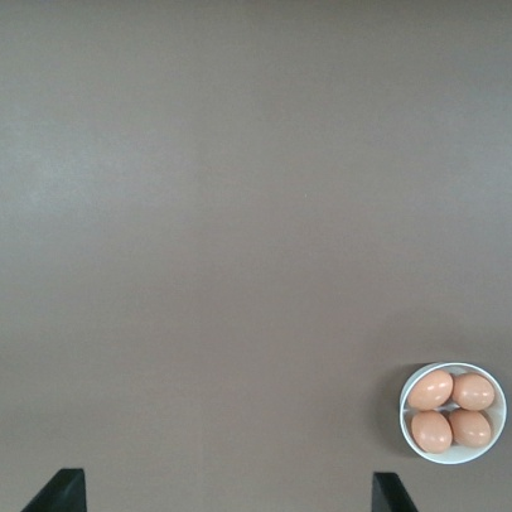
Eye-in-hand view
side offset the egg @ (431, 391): 19.9 centimetres right
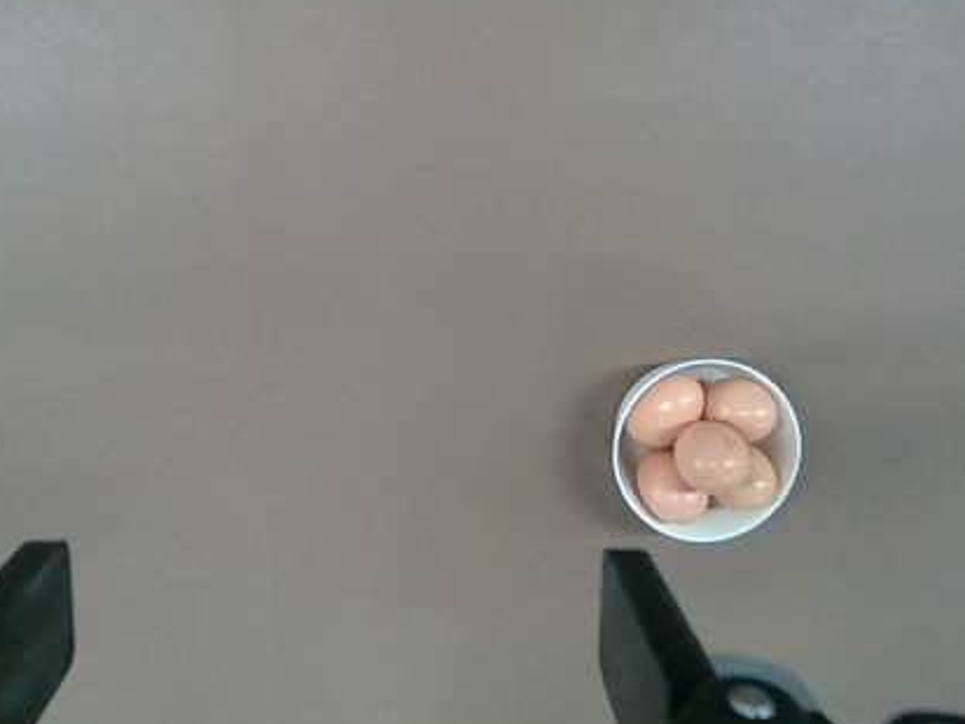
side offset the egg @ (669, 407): 18.2 centimetres right
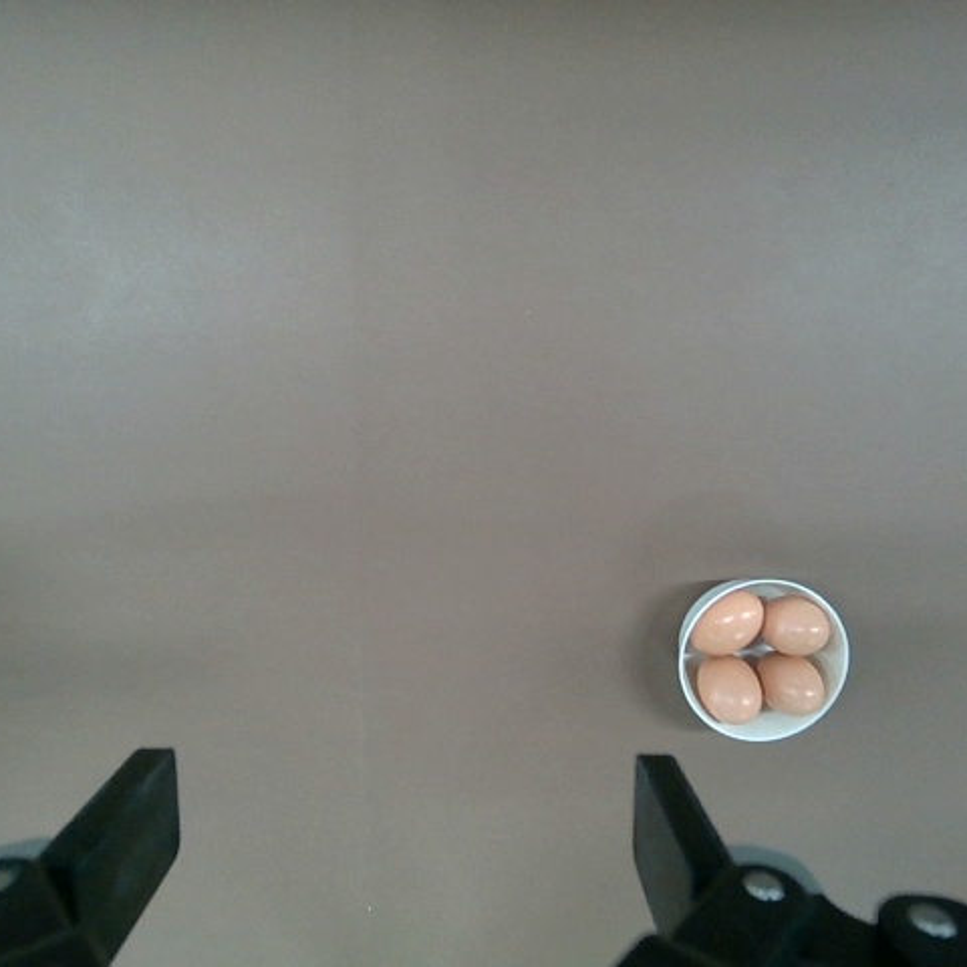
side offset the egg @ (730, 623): 19.9 centimetres right
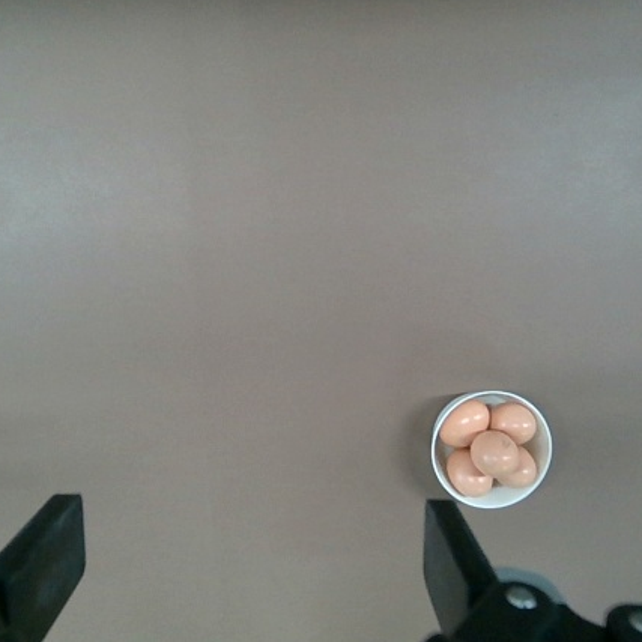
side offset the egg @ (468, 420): 18.3 centimetres right
